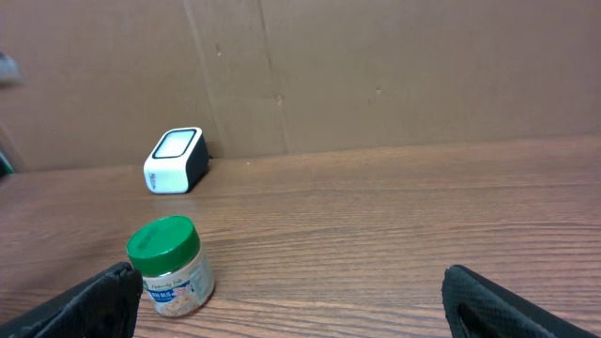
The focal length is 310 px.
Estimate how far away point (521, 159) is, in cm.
48.8
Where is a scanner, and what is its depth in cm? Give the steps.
Pixel: (177, 161)
Endpoints: (146, 161), (208, 161)
Apparent span = 208 - 146 = 62 px
Physical span ≈ 11.7 cm
Distance = focal length * physical span / apparent span = 310 * 11.7 / 62 = 58.5 cm
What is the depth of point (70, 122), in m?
0.750
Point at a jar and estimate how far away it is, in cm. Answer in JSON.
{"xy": [169, 268], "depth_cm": 28.1}
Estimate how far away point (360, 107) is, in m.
0.588
